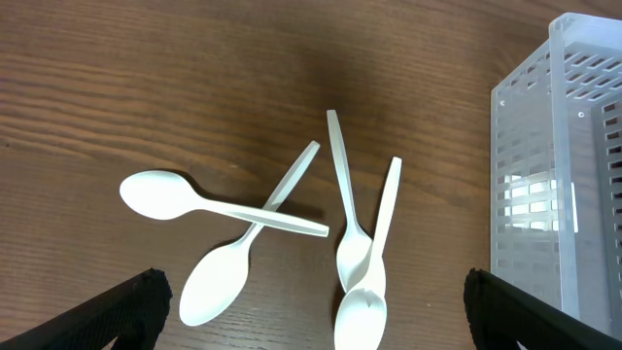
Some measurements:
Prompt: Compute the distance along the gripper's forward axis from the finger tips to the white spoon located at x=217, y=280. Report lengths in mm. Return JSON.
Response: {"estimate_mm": 104}

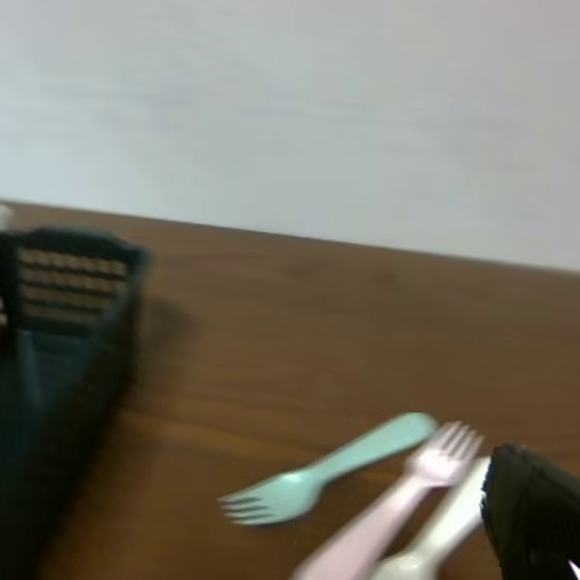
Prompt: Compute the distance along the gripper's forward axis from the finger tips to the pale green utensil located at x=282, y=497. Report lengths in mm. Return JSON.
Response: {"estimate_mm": 152}

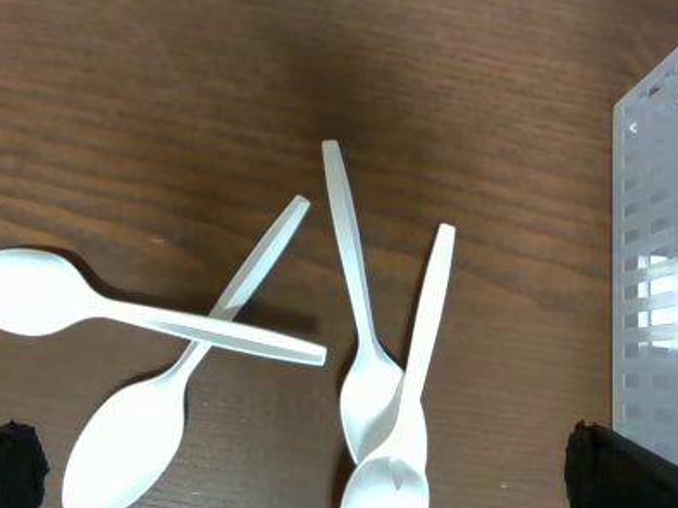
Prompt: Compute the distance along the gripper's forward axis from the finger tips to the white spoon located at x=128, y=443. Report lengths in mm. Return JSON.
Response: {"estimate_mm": 104}

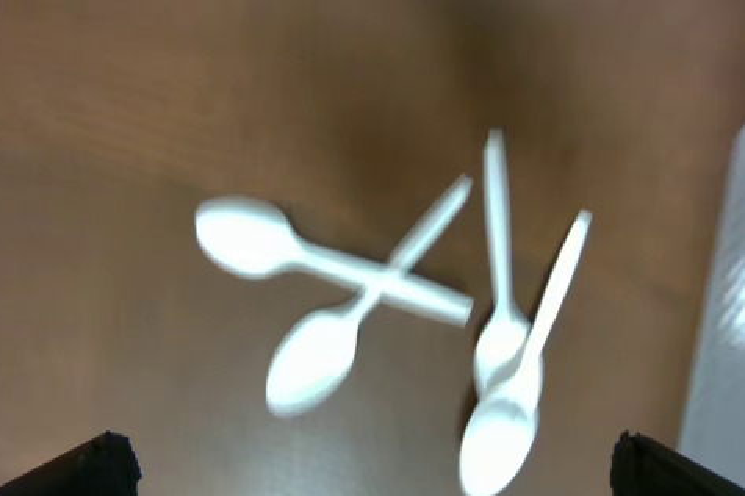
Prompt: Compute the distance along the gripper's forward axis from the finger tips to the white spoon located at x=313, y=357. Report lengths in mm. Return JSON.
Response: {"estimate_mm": 168}

